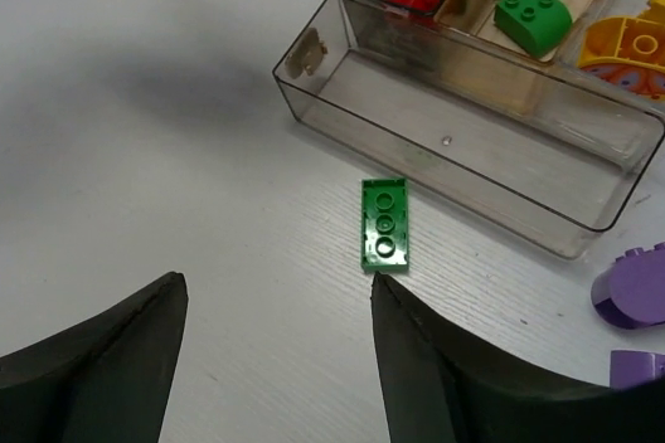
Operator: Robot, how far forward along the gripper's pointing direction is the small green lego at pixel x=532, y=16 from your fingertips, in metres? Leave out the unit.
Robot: 0.255
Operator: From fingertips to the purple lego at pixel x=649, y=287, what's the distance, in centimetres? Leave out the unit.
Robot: 23.4
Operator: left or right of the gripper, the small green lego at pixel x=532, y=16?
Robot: right
